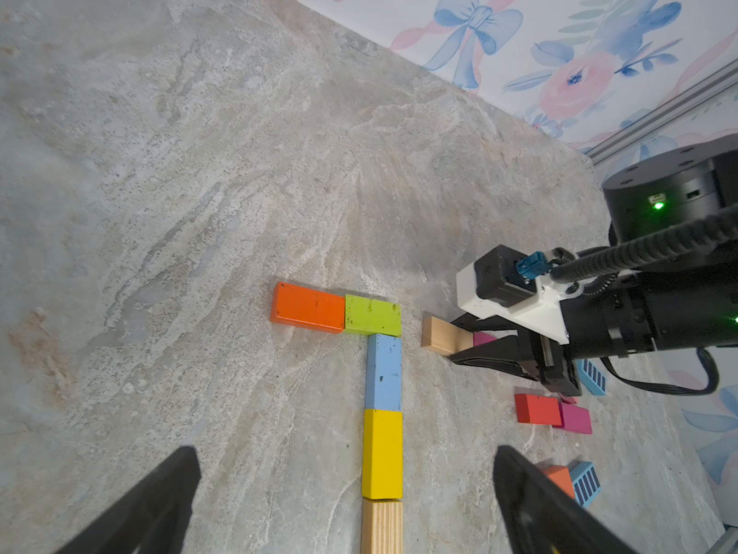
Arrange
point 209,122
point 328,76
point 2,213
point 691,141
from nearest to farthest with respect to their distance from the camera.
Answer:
point 2,213, point 209,122, point 328,76, point 691,141

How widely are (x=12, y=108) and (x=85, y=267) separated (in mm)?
116

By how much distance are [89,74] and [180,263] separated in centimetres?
15.9

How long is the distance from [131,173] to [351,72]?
0.29 meters

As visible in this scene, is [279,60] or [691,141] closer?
[279,60]

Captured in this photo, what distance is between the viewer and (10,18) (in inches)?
8.31

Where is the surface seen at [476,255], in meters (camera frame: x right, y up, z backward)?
(0.136, 0.025, -0.412)

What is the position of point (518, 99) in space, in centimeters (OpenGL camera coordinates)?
(28.3, 31.9, -62.4)

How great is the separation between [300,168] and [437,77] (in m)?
0.33

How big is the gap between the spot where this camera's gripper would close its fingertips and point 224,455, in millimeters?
153

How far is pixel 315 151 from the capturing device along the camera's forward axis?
32.3cm

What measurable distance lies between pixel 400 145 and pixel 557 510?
1.274ft

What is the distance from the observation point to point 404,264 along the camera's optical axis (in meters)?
0.34

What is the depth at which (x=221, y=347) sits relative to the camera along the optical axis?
0.720 ft

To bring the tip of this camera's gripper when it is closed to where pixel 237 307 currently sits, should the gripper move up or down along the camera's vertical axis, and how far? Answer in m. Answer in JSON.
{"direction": "up", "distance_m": 0.029}

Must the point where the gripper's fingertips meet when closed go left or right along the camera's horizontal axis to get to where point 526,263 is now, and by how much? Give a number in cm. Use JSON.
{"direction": "right", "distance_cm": 11.6}

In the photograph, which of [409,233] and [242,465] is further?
[409,233]

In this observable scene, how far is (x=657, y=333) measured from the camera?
228 mm

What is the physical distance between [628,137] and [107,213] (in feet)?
3.20

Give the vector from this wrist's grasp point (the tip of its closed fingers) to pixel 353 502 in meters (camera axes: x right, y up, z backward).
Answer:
(-0.006, -0.112, -0.142)

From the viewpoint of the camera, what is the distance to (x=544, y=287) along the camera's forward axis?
22.9 centimetres

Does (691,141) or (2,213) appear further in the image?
(691,141)

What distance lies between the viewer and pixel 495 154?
52.1cm

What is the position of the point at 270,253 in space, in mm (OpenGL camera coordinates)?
(-86, 19, -263)

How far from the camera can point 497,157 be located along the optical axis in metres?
0.52

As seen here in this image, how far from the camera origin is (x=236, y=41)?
31.4 cm

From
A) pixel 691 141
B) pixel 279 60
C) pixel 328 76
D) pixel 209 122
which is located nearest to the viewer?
pixel 209 122
